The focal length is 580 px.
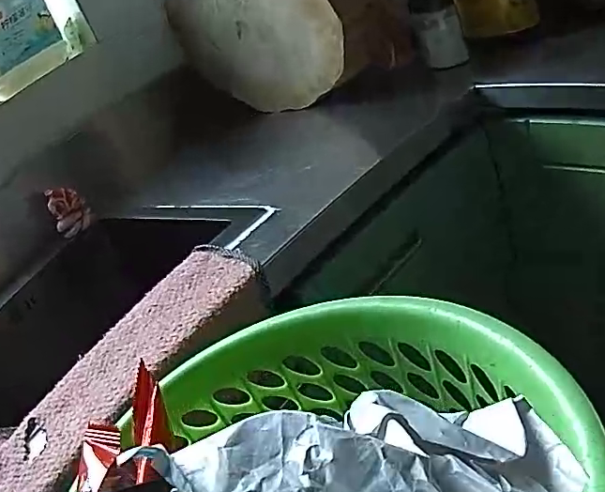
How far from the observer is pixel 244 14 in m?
0.761

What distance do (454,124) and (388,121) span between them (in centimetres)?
7.3

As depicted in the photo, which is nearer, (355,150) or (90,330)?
(355,150)

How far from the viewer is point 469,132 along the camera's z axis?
0.649 meters

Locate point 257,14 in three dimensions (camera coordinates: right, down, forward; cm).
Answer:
(-6.8, -31.7, 74.4)

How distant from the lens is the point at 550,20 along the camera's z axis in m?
0.809

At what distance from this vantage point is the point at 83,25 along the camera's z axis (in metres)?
0.856

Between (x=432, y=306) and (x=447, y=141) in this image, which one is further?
(x=447, y=141)

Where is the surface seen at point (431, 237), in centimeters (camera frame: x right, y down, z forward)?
(13.7, -1.1, 61.2)

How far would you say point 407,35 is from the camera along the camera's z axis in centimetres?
68.4

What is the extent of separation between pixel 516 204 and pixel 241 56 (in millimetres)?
446

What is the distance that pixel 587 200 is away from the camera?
0.625 meters

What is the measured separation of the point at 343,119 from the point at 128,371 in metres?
0.421

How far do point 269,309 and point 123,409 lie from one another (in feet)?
0.467

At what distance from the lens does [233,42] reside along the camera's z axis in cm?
82.3

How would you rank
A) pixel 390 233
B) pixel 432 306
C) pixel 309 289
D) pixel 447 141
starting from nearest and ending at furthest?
pixel 432 306 < pixel 309 289 < pixel 390 233 < pixel 447 141

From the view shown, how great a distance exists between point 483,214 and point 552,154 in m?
0.113

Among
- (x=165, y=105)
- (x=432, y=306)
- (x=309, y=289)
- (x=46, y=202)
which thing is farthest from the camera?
(x=165, y=105)

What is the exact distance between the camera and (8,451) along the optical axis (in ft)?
1.275

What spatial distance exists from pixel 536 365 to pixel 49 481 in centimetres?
31.3

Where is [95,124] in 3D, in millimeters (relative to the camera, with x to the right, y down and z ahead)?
(-328, -204, 867)

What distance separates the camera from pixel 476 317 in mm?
260

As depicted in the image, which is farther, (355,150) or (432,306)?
(355,150)
